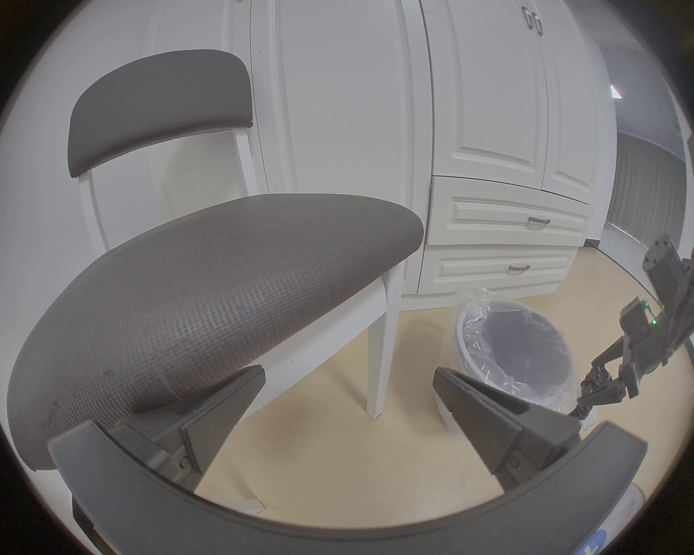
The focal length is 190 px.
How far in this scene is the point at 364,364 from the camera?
0.490 meters

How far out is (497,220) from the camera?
16.99 inches

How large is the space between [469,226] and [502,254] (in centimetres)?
19.5

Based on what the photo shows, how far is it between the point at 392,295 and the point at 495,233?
508 mm

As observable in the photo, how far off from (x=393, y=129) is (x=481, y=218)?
0.326 metres

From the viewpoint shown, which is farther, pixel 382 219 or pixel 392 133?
pixel 392 133

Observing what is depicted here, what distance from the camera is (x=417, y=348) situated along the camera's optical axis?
1.689ft

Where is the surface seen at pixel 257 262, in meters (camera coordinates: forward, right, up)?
(0.074, -0.037, 0.006)

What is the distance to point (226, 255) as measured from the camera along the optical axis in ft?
0.270

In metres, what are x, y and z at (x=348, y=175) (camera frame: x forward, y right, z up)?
(0.403, 0.006, 0.238)

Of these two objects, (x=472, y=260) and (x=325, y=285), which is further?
(x=472, y=260)

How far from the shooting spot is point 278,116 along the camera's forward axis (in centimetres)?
32.1

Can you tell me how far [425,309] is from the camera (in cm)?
64.4

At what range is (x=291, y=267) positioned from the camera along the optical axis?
0.072 metres

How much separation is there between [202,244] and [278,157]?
1.264 feet

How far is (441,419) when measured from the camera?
1.119 feet

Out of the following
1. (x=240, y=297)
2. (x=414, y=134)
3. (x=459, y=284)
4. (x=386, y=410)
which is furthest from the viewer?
(x=459, y=284)

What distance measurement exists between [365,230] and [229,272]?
0.070 meters

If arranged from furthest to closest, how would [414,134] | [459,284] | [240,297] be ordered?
[459,284]
[414,134]
[240,297]

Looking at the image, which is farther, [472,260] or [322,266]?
[472,260]

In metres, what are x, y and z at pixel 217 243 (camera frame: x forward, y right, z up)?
(0.097, -0.076, 0.020)

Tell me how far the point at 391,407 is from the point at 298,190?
0.565 m

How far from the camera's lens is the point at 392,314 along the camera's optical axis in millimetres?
186
